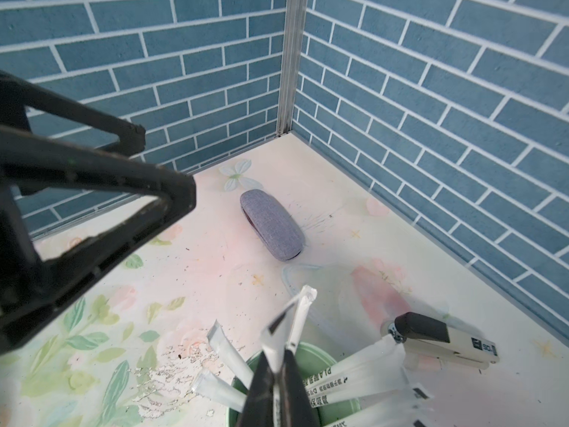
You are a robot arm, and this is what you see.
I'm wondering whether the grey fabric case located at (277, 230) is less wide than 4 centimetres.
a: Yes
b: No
b
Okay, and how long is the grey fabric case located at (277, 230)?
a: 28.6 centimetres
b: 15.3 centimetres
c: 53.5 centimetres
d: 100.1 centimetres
b
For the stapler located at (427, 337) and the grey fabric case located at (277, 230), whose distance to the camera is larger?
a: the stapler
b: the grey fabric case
b
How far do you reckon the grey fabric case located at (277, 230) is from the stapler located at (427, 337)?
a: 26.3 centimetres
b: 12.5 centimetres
a
